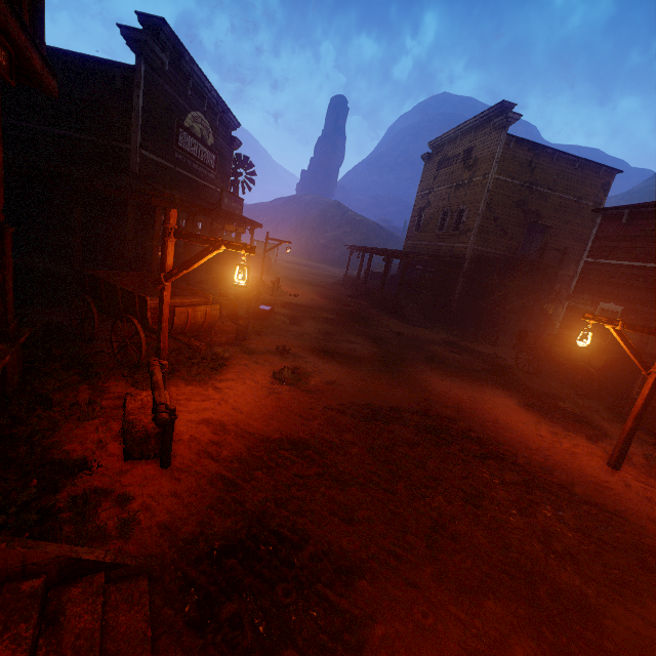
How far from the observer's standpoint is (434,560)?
13.0 ft

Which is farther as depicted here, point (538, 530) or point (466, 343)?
point (466, 343)

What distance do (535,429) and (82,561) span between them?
29.7 ft

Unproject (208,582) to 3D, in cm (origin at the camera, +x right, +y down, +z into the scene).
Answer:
(-116, 247, 318)

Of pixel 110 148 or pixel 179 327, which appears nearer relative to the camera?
pixel 179 327

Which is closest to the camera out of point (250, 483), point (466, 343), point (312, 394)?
point (250, 483)

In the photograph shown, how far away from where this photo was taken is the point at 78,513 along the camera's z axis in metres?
3.54

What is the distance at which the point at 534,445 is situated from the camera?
24.1ft

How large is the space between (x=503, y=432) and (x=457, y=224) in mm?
17260

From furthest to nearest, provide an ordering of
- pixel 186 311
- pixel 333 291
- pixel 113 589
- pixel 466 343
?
pixel 333 291
pixel 466 343
pixel 186 311
pixel 113 589

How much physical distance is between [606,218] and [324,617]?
17.7m

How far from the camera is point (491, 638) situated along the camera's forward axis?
3.22 meters

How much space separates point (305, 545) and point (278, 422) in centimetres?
256

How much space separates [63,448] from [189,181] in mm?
13352

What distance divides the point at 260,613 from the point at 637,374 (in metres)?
14.9

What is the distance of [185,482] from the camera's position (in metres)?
4.31

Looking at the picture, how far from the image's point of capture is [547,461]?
6766mm

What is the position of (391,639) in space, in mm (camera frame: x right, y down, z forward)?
(584, 2881, 3037)

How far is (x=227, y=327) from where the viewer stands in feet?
30.7

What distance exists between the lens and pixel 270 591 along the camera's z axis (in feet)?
10.5

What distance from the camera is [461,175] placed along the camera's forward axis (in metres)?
21.7

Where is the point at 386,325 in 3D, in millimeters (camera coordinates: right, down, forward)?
(3057, -133, 17016)

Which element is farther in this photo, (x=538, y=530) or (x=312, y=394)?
(x=312, y=394)
